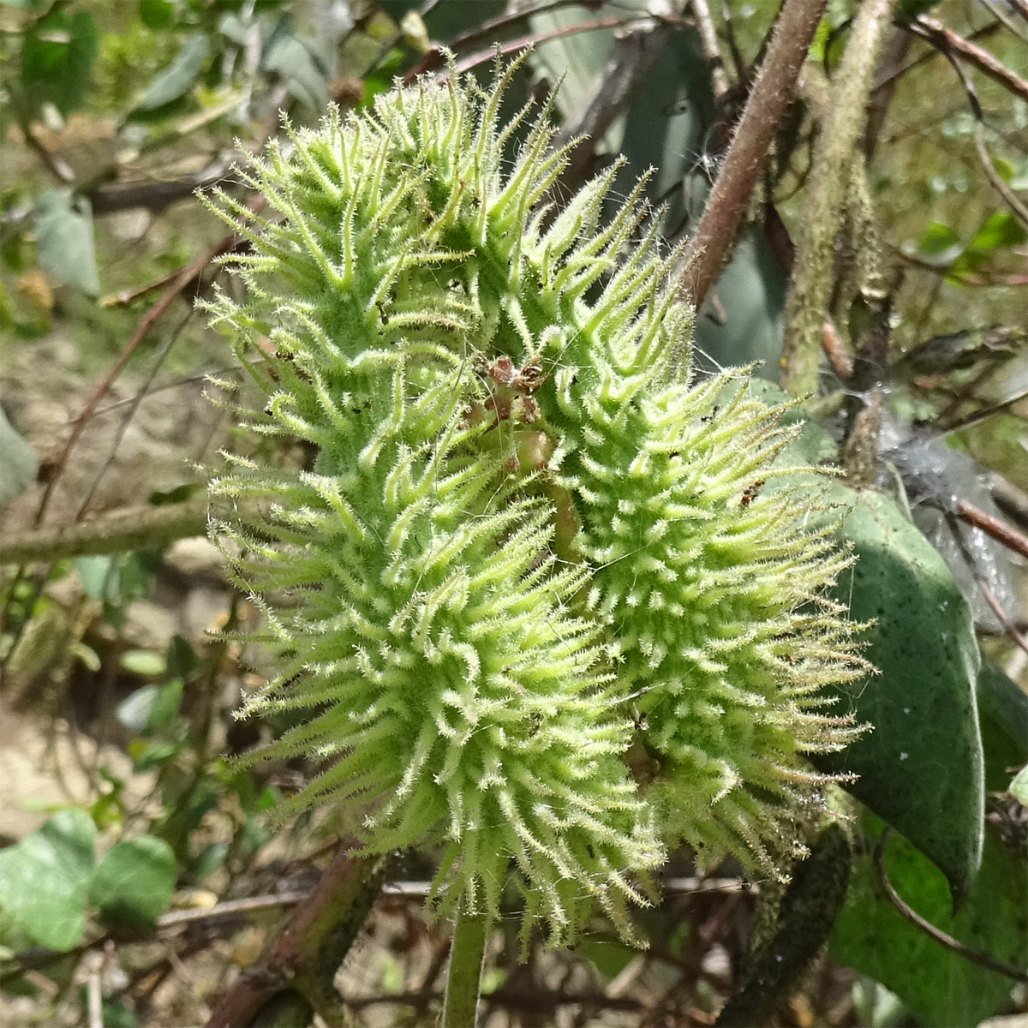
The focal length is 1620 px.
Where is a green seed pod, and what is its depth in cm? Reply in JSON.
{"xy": [516, 517], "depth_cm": 13.3}
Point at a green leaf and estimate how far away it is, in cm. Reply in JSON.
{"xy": [913, 689], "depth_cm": 14.8}
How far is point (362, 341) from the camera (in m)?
0.13
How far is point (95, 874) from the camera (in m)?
0.18
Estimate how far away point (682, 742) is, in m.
0.13
